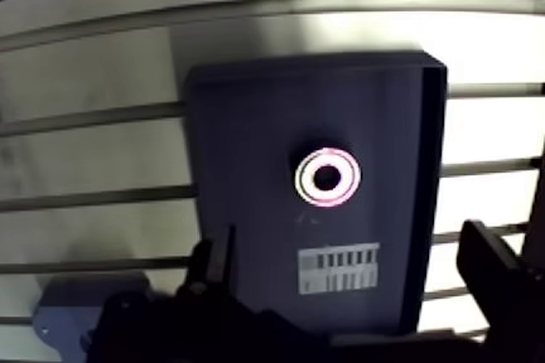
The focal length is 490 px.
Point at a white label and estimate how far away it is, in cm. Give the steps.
Location: (337, 269)
Edge pixels: (299, 272), (378, 265)
Size in pixels = √((378 - 299)² + (272 - 265)²) = 79 px
Real size ≈ 5.0 cm
Depth = focal length × real size / size in pixels = 490 × 5.0 / 79 = 31.0 cm
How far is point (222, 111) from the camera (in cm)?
24.7
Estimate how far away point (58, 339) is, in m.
0.29
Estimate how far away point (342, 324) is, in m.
0.32
